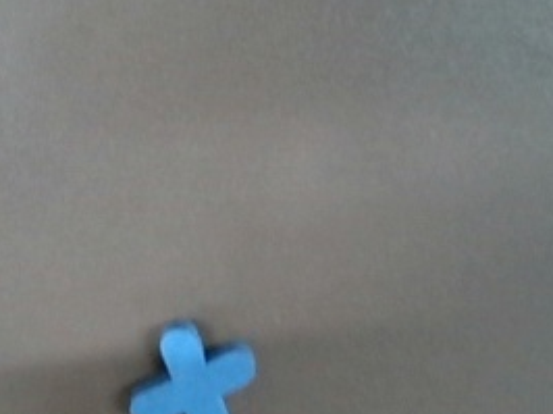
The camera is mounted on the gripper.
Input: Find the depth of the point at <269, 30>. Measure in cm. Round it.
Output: 18 centimetres.
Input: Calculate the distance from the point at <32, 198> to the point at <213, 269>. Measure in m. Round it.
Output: 0.04 metres.
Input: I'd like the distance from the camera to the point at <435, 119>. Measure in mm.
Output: 183 millimetres.
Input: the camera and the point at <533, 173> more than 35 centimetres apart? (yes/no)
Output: No.
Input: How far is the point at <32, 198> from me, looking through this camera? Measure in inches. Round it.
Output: 7 inches.
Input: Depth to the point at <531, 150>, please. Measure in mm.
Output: 187 millimetres.
